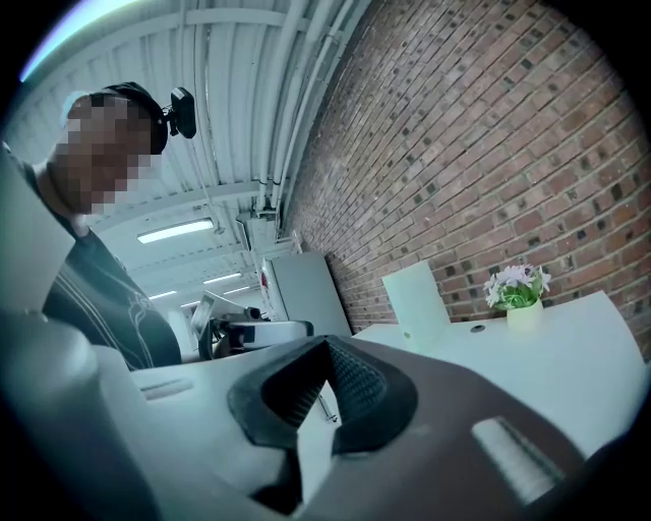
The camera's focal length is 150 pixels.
Query: Can you tell how far point <395, 231> is from the camera? Measure in inches. Just the number.
Result: 30.9
Query: Distance of point <408, 189> from camera < 60 inches? Return a boolean.
Result: true
Query: Find out if point <367, 216> is farther than 80 inches from the camera
Return a boolean.
Result: false
Query: Compute the depth of point <314, 197> in camera coordinates. Measure in inches. Just the number.
Result: 59.2
Query: Which is nearest the camera out of point <353, 160> and point <390, 204>?
Result: point <390, 204>
Query: What depth would a depth sensor at the camera report for point <339, 223>? Measure in inches. Just the number.
Result: 48.5
Query: Using depth, how far is point <367, 216> from point <339, 223>? Measure in inches. Just the number.
Result: 13.0
